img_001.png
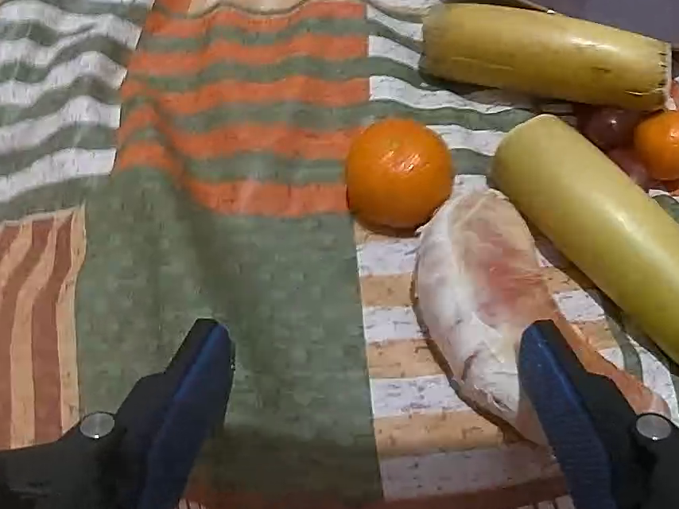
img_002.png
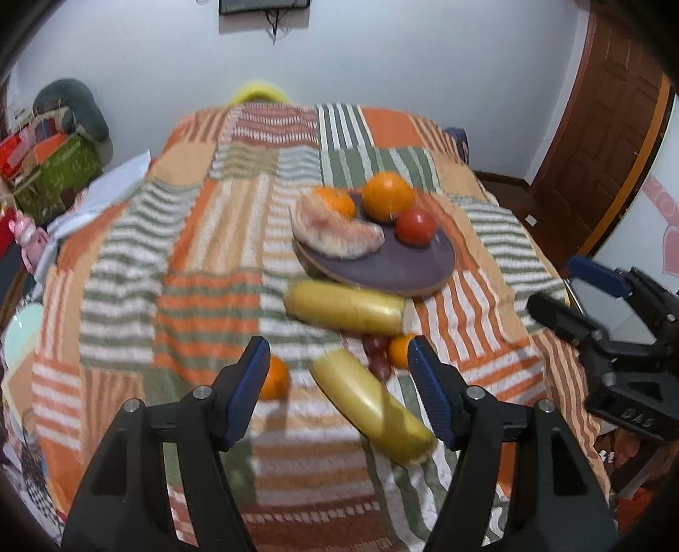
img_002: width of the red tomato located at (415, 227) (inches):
2.0
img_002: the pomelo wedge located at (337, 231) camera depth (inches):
10.4
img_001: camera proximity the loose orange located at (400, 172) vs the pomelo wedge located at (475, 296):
pomelo wedge
